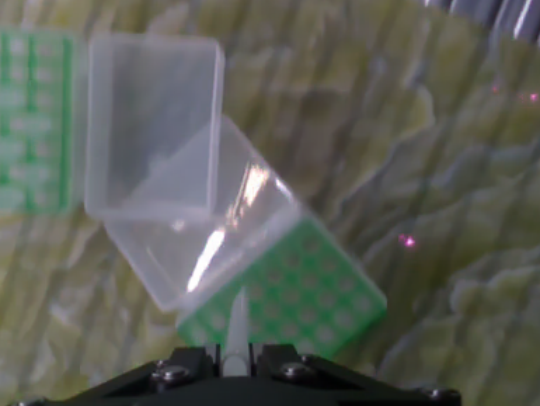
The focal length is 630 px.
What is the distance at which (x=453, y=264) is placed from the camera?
570 millimetres

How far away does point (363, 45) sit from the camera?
1.760 ft

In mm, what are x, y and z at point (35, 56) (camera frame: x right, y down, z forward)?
(-153, -95, 407)

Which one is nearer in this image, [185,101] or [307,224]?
[307,224]

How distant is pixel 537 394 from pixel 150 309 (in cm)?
35.8

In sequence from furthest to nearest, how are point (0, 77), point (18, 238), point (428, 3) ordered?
point (18, 238), point (428, 3), point (0, 77)

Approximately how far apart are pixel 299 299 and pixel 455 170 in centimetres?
20.6

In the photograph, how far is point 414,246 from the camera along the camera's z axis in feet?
1.860

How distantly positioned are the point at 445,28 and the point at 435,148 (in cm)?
10.0

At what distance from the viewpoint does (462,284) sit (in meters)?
0.573

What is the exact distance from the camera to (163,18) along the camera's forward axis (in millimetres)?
532

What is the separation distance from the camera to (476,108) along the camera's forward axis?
546 mm

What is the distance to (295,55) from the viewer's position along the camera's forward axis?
53.8 cm

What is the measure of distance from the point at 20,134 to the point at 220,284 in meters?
0.169

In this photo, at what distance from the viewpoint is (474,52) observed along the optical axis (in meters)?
0.537

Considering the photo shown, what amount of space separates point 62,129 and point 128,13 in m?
0.161

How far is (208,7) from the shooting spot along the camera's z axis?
1.742 ft

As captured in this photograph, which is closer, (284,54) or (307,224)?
(307,224)

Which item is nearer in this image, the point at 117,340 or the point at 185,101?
the point at 185,101

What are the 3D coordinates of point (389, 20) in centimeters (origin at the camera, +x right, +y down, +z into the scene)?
(10.0, -15.3, 53.3)

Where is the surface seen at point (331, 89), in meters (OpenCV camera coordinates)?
(0.053, -0.098, 0.543)

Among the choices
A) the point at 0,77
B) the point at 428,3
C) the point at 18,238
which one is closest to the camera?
the point at 0,77

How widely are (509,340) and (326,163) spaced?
0.229m
